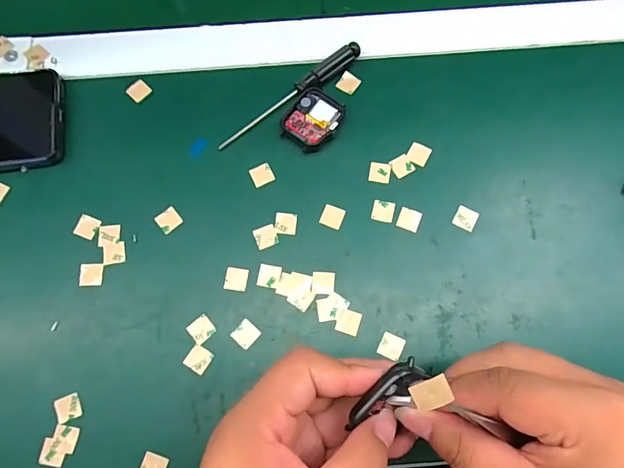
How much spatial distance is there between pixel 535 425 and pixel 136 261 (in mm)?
265

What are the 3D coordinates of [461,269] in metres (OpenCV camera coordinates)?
(0.106, 0.025, 0.287)

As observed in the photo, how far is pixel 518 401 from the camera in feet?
0.556

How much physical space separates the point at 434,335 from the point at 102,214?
0.833 ft

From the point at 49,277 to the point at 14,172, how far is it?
0.296 ft

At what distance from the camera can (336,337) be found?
0.920 feet

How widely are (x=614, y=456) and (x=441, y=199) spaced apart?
18.8cm

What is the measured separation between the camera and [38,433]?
0.279m

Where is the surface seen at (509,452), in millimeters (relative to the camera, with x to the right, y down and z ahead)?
(86, 95, 174)

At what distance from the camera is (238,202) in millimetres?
312

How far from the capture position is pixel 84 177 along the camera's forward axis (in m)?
0.326

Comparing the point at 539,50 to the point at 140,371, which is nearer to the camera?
the point at 140,371

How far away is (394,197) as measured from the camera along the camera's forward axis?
0.302 metres

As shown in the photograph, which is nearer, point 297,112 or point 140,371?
point 140,371

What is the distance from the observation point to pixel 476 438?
0.181 m

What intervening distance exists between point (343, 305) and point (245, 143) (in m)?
0.144

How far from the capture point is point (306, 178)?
0.312 meters

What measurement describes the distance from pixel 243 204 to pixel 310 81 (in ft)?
0.355

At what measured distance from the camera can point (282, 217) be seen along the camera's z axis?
0.304 meters

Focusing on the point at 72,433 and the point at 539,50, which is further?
the point at 539,50

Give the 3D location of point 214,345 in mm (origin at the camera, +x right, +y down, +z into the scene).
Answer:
(-65, 75, 286)
